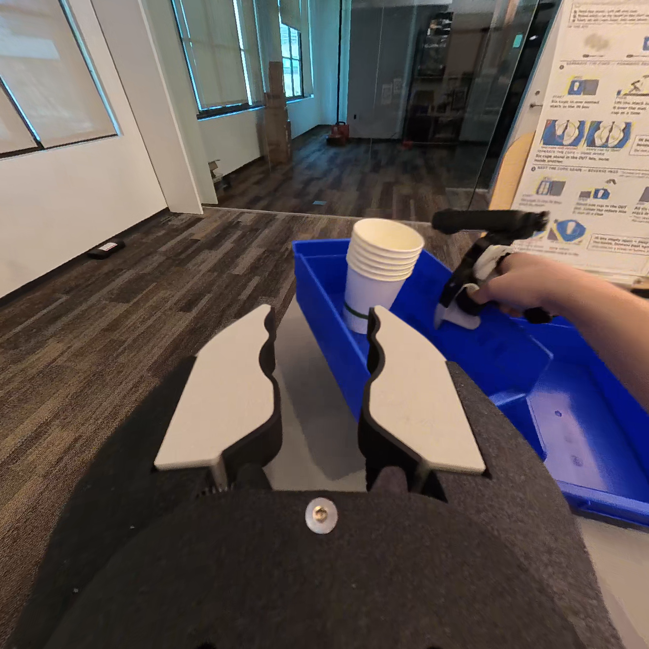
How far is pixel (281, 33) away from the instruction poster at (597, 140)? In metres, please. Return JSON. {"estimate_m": 6.89}
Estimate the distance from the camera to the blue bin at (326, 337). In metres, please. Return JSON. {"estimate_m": 0.34}
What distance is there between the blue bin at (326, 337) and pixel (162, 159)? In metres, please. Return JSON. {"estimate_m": 3.35}
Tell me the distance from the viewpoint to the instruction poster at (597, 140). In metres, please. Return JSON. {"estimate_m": 0.44}
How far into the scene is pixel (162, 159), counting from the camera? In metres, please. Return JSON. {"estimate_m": 2.74}
